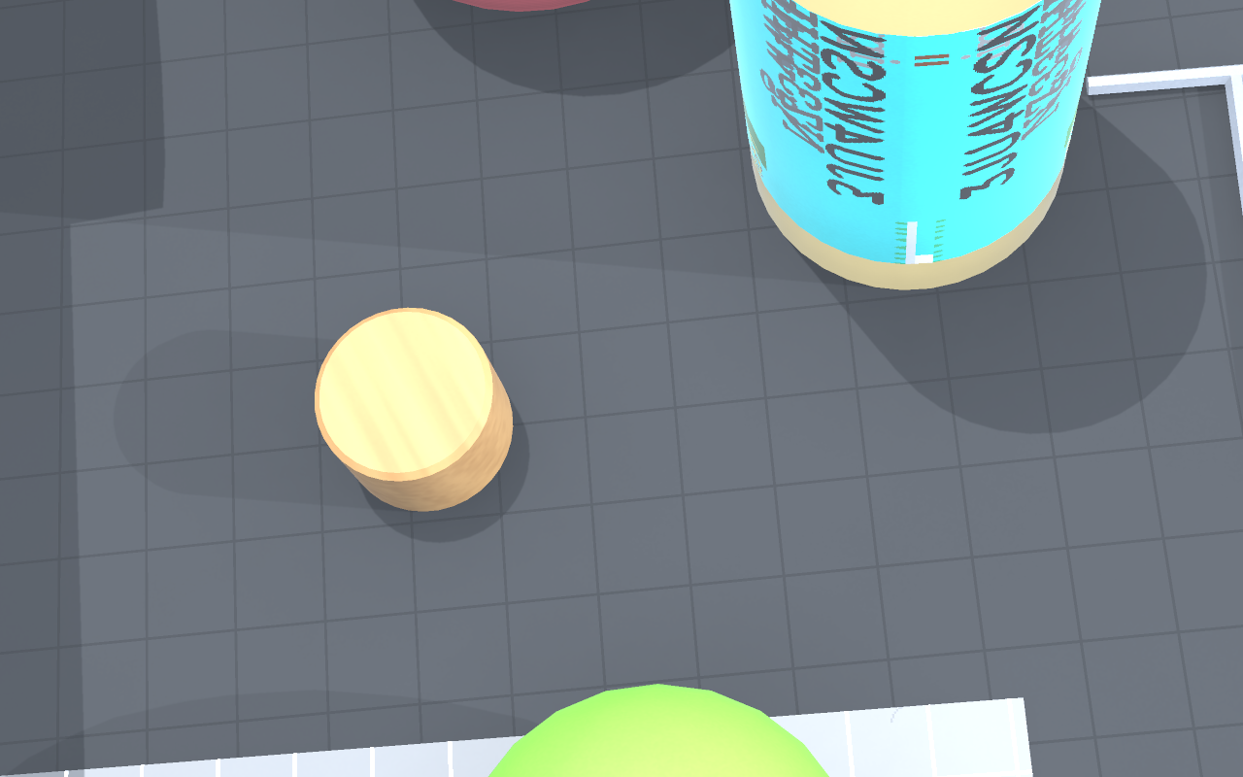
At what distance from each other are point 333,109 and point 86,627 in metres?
0.122

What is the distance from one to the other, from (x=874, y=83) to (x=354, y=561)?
0.501 ft

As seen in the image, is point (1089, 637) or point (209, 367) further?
point (209, 367)

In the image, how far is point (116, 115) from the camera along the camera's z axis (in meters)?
0.457

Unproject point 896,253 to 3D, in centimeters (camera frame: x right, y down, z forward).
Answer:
(5.4, -2.6, 40.5)

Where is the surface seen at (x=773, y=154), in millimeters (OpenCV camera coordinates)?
(29, -44, 393)

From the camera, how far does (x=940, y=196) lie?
37.8cm

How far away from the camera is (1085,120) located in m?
0.431

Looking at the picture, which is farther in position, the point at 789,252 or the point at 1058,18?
the point at 789,252

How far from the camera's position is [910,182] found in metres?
0.371

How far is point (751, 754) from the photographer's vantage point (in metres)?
0.344

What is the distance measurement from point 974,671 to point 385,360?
0.129 metres

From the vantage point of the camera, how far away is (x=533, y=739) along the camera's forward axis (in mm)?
355

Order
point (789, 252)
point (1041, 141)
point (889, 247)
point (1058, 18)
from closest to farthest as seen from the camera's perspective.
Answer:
1. point (1058, 18)
2. point (1041, 141)
3. point (889, 247)
4. point (789, 252)

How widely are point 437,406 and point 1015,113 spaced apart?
0.123 m

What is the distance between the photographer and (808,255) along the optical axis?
1.403 feet

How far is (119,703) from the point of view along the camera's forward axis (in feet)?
1.368
